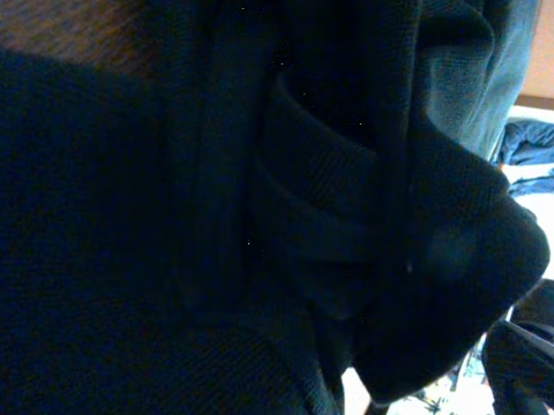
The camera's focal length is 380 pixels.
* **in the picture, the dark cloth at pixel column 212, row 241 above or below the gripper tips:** Above
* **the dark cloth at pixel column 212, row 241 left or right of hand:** Left
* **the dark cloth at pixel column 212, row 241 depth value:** 85mm
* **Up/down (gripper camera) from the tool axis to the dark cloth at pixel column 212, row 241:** Up
